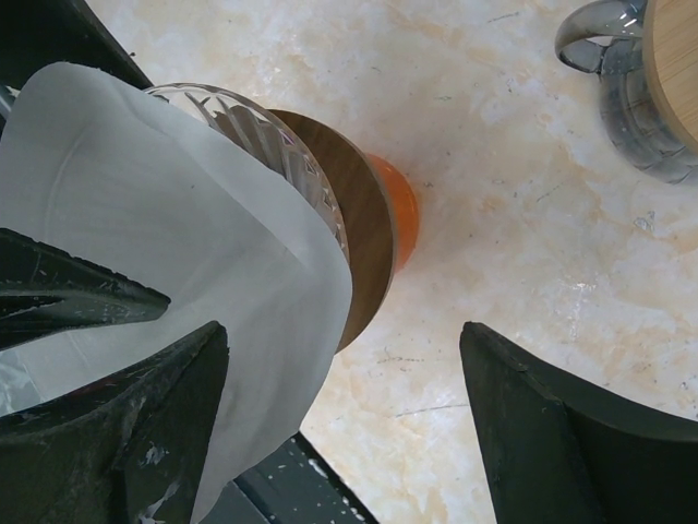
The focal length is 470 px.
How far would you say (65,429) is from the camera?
68 millimetres

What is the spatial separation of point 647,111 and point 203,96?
208 mm

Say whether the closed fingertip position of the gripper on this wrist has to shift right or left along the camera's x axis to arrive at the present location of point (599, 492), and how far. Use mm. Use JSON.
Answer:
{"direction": "right", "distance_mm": 37}

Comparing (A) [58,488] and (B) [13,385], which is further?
(B) [13,385]

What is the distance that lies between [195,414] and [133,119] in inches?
2.92

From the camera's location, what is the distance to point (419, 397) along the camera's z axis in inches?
12.64

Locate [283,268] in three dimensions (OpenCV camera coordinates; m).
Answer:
(-0.017, 0.002, 0.126)

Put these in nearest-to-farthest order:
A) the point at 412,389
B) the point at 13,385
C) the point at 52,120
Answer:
the point at 52,120, the point at 412,389, the point at 13,385

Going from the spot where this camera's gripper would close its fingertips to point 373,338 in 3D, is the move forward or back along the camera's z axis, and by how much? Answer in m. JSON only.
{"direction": "forward", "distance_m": 0.175}

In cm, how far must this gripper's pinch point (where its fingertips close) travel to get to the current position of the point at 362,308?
2.5

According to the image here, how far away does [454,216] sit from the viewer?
0.980 ft

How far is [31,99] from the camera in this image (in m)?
0.12

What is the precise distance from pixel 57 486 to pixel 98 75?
94mm

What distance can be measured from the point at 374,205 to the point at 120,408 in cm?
10.8

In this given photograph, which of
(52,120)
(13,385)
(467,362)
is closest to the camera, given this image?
(52,120)

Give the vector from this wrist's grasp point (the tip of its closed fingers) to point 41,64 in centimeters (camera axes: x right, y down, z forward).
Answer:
(-9.7, -8.4, 0.2)

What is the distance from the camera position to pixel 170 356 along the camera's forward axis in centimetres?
11.1

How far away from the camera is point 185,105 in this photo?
12.7 centimetres

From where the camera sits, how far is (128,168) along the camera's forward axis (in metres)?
0.12

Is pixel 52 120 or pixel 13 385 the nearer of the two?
pixel 52 120

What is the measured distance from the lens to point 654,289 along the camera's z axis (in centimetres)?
27.4

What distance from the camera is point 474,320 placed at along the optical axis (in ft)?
1.00

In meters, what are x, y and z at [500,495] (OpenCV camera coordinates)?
(0.037, 0.056, 0.112)

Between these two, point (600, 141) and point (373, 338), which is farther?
point (373, 338)

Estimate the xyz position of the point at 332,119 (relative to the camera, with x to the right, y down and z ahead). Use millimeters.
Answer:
(-11, -93, 310)

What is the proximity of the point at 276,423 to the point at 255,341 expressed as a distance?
0.98 inches

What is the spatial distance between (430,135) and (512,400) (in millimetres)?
221
